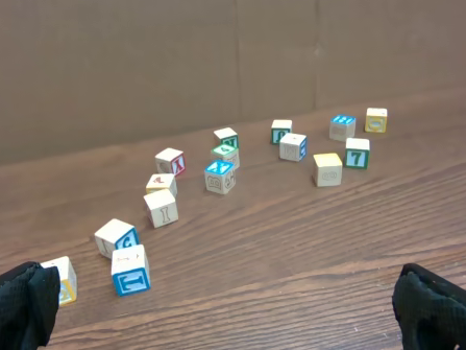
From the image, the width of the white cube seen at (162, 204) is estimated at 3 centimeters.
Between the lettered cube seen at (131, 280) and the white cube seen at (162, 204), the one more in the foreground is the lettered cube.
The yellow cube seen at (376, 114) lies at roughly 54 centimeters from the camera.
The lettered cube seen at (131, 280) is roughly 3 centimeters across.
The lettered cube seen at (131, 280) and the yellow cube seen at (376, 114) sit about 45 centimeters from each other.
